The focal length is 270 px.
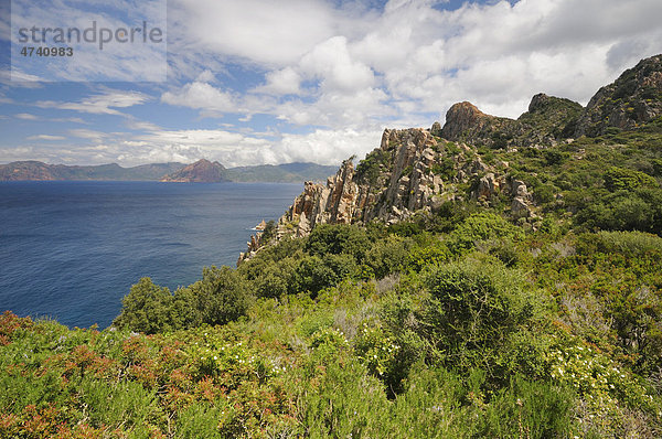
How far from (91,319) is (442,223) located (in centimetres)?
3952

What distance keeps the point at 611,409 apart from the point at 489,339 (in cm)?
202

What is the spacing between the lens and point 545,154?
37719 millimetres

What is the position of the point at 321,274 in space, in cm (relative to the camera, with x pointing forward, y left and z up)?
(1842, 64, -372)

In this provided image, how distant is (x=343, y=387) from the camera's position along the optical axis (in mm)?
5043

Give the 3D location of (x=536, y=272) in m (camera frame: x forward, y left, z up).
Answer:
(11.86, -9.02, -2.35)

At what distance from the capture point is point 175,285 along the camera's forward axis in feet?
129

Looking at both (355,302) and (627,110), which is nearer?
(355,302)

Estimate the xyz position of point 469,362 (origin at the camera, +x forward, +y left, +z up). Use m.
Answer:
(5.94, -3.04, -3.14)

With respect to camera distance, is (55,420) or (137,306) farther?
(137,306)

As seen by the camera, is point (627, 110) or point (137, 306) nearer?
point (137, 306)

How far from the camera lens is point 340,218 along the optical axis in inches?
1884

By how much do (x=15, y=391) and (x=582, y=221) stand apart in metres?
29.7

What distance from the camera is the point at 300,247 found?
31891 mm

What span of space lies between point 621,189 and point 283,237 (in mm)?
42393

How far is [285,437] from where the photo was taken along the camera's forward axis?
13.7 feet

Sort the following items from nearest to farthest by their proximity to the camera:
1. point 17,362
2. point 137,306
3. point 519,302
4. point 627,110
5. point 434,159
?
point 17,362, point 519,302, point 137,306, point 434,159, point 627,110

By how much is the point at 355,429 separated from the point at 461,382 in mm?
2736

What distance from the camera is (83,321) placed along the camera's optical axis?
29.5 meters

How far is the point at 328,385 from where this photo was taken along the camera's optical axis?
16.7 ft

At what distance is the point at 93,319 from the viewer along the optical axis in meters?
30.0

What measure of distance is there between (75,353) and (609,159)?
1991 inches

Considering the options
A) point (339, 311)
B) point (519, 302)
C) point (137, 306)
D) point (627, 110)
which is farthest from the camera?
point (627, 110)
